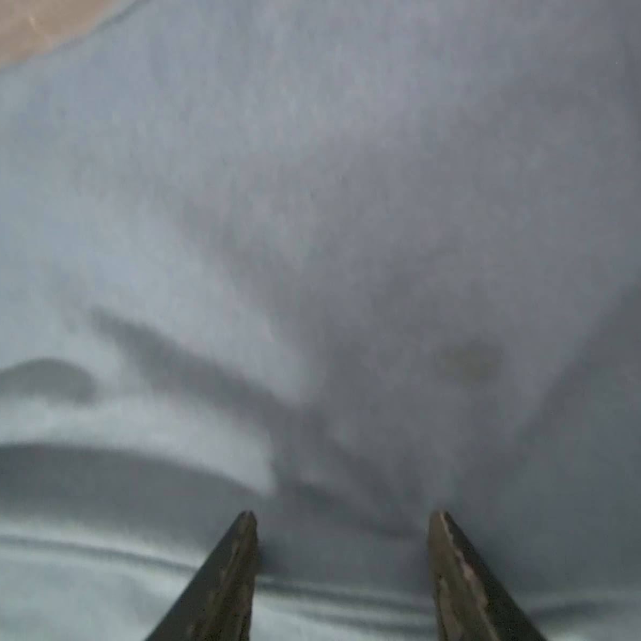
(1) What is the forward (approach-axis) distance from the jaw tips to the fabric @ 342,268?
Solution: ~33 millimeters
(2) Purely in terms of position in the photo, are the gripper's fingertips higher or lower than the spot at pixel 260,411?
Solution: lower
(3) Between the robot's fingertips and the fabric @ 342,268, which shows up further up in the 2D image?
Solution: the fabric @ 342,268
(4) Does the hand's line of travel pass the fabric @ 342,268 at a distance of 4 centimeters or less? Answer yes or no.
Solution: no
